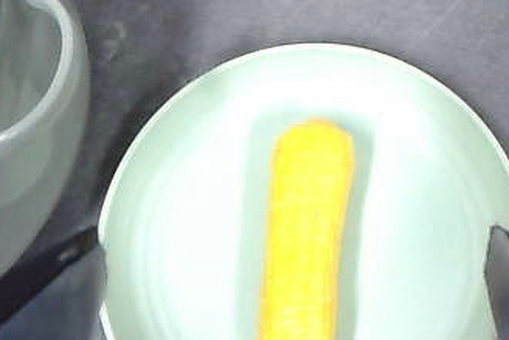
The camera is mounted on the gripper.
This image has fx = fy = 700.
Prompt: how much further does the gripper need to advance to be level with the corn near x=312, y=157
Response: About 0.175 metres

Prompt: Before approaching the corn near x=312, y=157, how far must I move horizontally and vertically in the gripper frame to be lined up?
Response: Right: 0.008 metres, down: 0.064 metres

